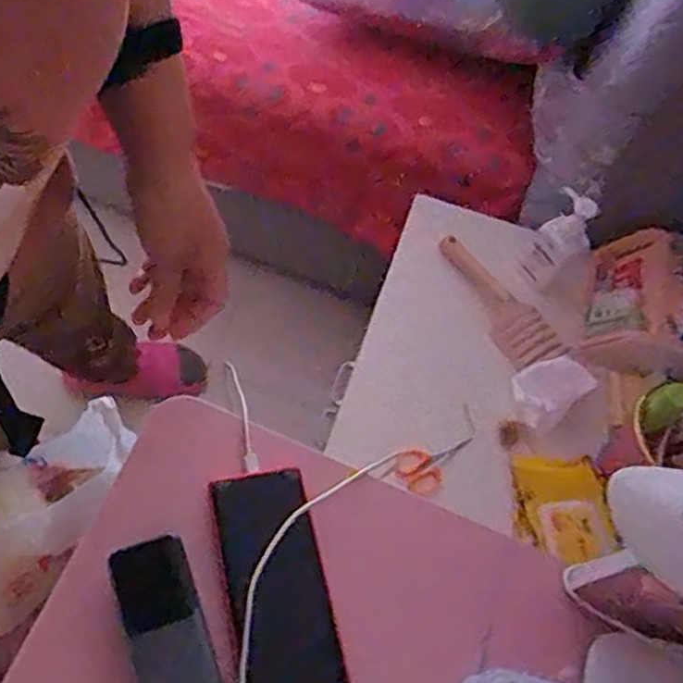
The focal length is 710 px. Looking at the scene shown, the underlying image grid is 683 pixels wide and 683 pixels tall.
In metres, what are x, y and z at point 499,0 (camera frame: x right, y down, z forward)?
(0.237, -0.524, 1.094)

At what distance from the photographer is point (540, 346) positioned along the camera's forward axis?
3.126 feet

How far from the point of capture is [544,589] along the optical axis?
0.564 metres

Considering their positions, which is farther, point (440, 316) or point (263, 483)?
point (440, 316)

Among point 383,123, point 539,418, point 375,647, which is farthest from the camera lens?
point 383,123

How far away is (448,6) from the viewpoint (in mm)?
1130

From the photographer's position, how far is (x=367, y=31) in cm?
116.0

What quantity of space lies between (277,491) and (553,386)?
1.462 feet

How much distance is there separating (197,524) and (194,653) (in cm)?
10.1

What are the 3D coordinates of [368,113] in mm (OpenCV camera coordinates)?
(41, -369, 1132)

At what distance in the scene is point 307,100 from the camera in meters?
1.145

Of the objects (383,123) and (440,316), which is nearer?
(440,316)

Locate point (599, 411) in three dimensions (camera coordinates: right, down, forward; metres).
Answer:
(0.296, 0.078, 0.902)

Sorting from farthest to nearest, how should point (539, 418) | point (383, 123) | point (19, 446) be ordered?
point (383, 123)
point (539, 418)
point (19, 446)

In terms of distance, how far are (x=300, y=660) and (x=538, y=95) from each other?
83.5cm

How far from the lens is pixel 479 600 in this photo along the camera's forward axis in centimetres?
55.7

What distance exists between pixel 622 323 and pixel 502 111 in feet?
1.200

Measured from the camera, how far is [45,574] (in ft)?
2.366

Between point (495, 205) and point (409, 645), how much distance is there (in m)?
0.728

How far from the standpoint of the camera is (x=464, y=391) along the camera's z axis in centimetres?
91.0

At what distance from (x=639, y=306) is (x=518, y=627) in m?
0.526

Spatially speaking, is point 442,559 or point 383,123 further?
point 383,123

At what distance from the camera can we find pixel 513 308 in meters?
0.976
